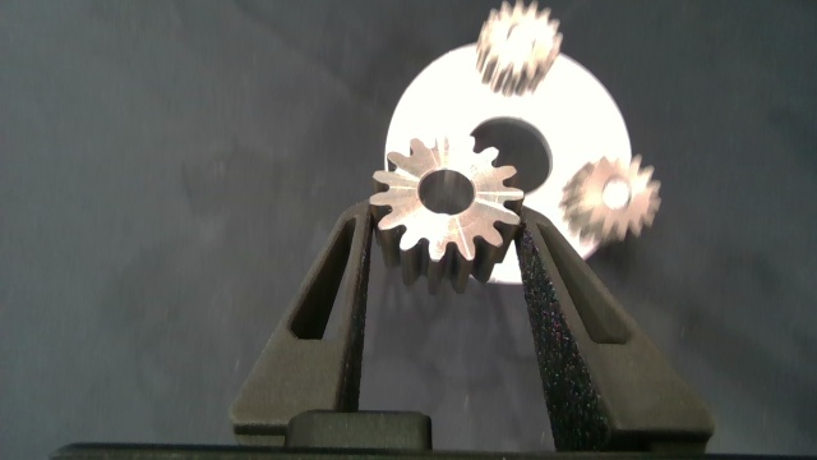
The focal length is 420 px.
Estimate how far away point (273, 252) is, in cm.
22.7
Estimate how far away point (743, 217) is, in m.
0.23
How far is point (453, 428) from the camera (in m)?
0.22
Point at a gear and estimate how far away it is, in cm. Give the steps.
Position in the image: (447, 206)
Endpoints: (374, 215), (517, 215)
Span in the image = 517 − 374 = 143 px
Real span ≈ 3.8 cm
Depth = focal length × real span ÷ span in the image = 420 × 3.8 ÷ 143 = 11.2 cm
